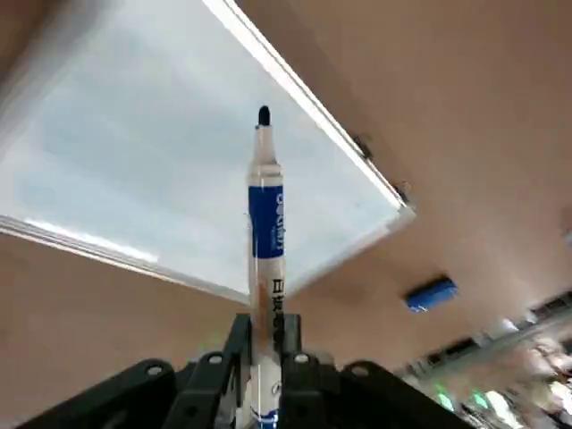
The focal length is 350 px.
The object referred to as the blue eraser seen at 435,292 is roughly 10.7cm long.
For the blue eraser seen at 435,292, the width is 5.0cm.
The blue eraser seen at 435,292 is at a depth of 73.6cm.
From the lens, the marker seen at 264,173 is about 12.5cm away.
